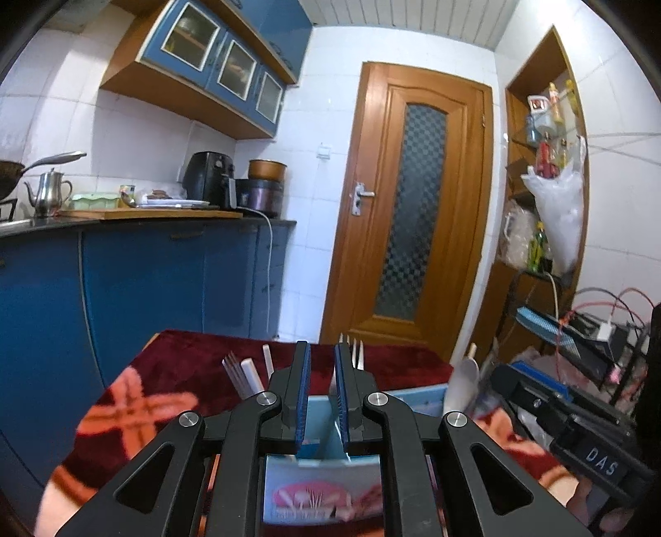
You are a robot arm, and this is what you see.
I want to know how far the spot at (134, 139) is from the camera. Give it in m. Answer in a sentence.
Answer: The depth is 0.76 meters.
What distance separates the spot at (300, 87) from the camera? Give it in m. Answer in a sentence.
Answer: It's about 1.32 meters away.
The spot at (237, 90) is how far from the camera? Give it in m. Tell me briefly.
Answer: Approximately 0.92 meters.
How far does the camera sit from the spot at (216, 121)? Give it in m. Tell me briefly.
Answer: About 1.10 meters.
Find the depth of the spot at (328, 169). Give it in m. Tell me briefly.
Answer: Approximately 1.40 meters.
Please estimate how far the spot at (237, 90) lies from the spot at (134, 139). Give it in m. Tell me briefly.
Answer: Straight line: 0.54 meters.
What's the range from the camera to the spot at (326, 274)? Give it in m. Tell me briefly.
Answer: 1.54 meters from the camera.
